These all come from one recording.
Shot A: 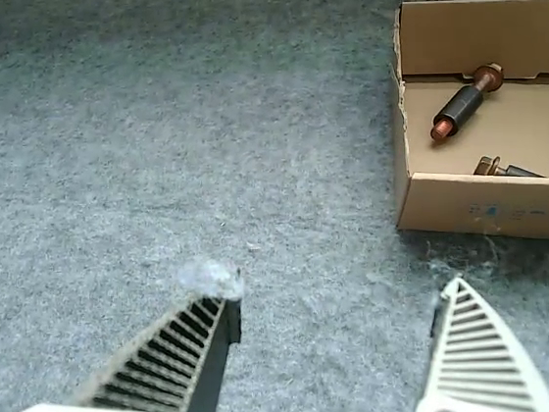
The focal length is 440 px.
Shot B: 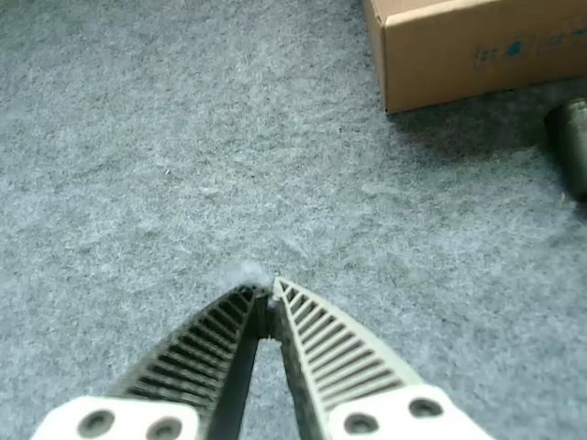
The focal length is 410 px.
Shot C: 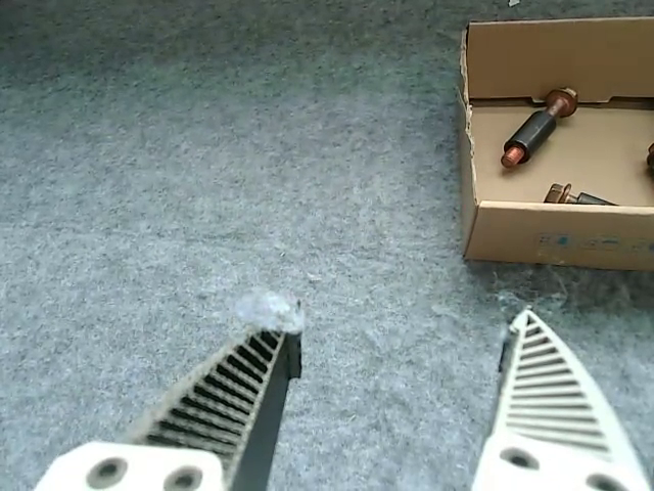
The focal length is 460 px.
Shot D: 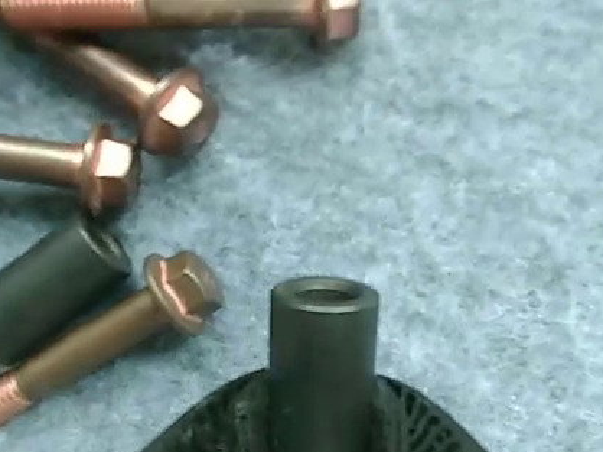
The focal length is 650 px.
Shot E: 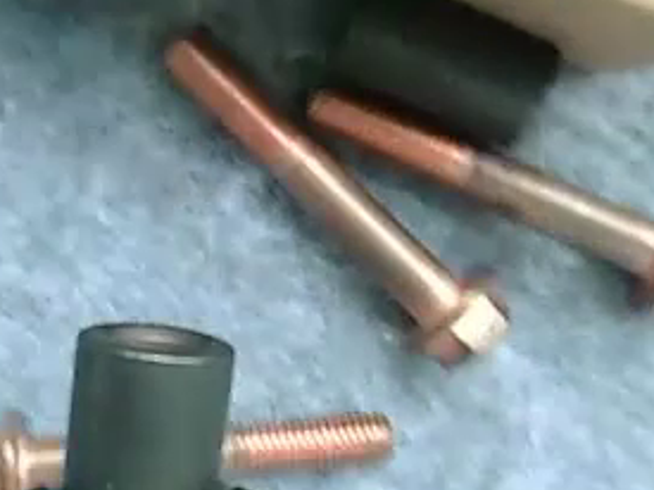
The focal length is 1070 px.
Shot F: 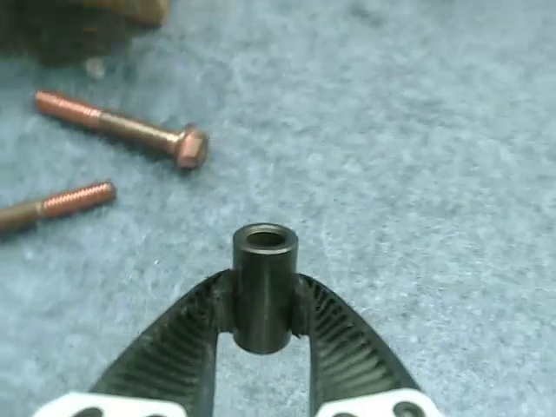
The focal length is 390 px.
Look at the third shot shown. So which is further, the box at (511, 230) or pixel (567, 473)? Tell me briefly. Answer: the box at (511, 230)
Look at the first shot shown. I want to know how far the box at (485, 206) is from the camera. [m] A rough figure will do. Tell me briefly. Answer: Roughly 0.23 meters from the viewpoint.
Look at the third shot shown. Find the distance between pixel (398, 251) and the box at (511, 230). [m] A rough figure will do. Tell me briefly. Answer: Estimated: 0.07 meters.
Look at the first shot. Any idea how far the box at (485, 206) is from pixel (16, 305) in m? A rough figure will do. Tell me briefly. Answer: Best guess: 0.27 meters.
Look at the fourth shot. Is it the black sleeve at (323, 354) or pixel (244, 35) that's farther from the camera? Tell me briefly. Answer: Probably pixel (244, 35).
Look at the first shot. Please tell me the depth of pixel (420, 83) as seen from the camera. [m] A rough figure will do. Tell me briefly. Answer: Roughly 0.33 meters from the viewpoint.
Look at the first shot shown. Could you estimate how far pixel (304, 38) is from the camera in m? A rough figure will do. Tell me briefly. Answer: Estimated at 0.38 meters.
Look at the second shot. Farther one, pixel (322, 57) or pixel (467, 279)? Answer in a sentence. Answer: Pixel (322, 57) is more distant.
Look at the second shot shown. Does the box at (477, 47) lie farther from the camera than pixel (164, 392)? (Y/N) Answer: Y
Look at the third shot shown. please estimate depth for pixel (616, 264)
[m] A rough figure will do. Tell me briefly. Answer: About 0.25 meters from the camera.
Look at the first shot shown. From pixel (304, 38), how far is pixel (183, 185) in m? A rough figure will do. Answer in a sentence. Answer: The distance is about 0.17 meters.
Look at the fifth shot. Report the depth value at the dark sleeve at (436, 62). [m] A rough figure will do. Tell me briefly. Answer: Looks like 0.17 meters.
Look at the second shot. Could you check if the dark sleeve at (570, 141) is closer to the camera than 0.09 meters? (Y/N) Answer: N
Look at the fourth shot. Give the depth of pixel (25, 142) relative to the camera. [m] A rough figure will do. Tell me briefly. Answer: Around 0.14 meters.
